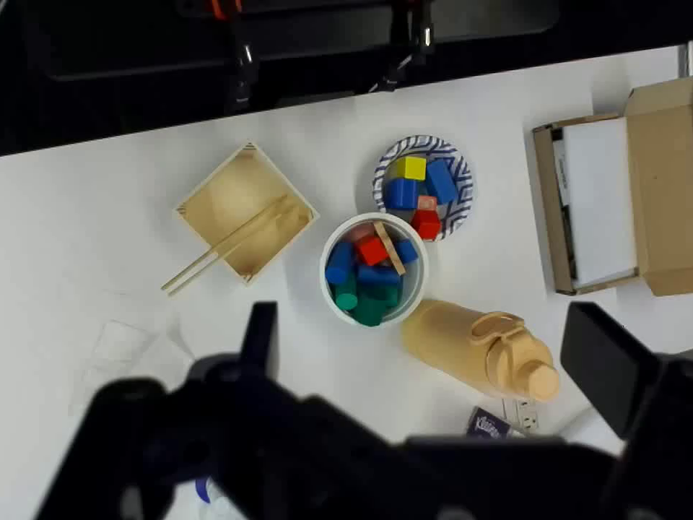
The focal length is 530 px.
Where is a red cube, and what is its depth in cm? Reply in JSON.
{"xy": [372, 250], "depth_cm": 68.8}
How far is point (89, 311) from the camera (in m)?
0.670
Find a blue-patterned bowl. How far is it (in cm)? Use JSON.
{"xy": [461, 180], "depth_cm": 76.3}
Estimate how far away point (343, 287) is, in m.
0.683
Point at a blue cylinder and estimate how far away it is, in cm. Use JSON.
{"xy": [339, 263], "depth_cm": 68.0}
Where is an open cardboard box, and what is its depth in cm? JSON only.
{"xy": [598, 203], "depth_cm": 79.9}
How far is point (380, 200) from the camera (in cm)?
72.3
